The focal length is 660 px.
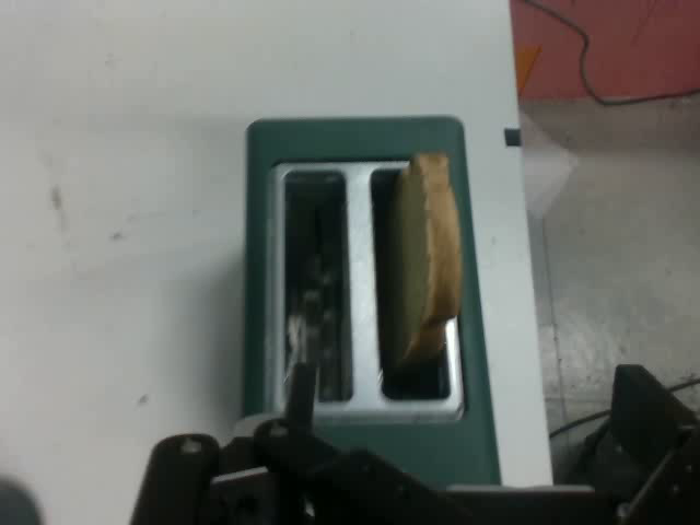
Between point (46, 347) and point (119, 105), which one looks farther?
point (119, 105)

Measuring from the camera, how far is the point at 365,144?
1.176 ft

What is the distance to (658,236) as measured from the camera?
114.8 cm

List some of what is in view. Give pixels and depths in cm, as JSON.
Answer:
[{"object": "toaster", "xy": [361, 138], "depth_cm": 36.0}, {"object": "bread", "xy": [428, 257], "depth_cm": 29.6}]

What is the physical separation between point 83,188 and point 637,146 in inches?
39.41

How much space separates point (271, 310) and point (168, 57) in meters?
0.350

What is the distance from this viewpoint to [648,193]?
1.177m

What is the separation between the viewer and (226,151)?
22.10 inches

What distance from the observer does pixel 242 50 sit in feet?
1.954

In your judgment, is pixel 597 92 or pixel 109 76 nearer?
pixel 109 76

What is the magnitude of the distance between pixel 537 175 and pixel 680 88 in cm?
31.4

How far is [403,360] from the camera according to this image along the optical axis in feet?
1.147

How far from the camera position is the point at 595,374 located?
1.061 metres

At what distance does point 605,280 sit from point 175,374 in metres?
0.837

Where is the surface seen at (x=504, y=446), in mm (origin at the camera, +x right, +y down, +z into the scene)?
(110, 133, 477)

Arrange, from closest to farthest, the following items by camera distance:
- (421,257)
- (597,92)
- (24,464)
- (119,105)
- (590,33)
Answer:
(421,257) < (24,464) < (119,105) < (590,33) < (597,92)

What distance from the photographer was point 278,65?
1.937 ft

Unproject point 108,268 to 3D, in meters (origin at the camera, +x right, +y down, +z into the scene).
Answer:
(-0.190, 0.005, 0.524)
